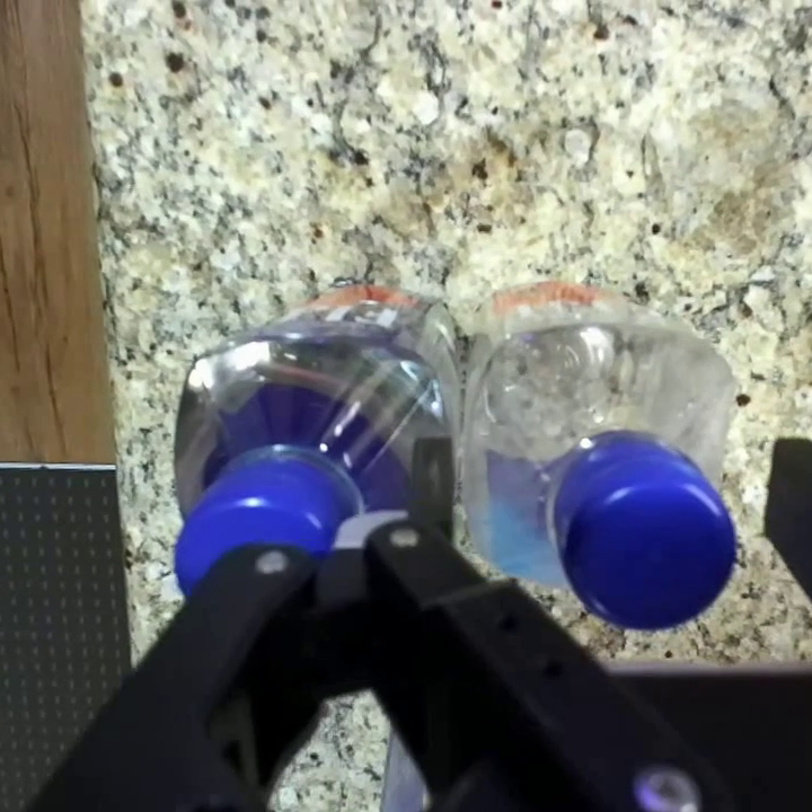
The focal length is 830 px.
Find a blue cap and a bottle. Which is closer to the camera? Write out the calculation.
Blue cap: at (640, 514), depth: about 13.6 cm
Bottle: at (600, 387), depth: about 17.2 cm
Compare the depths: 13.6 < 17.2
Answer: blue cap
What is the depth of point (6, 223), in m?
1.128
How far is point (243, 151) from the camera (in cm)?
29.6
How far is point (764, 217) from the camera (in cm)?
30.2
